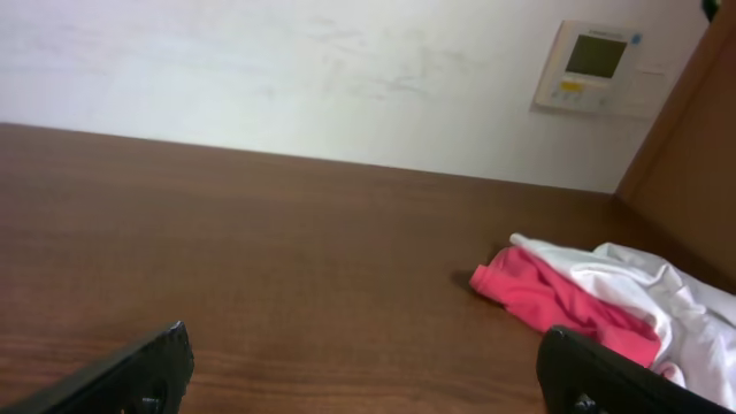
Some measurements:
the point at (432, 188) depth from viewpoint	598 mm
the point at (159, 311) depth estimate	307 mm
the point at (349, 244) distance to camera	431 mm
front-most of the point at (431, 114), the point at (119, 270)	the point at (119, 270)
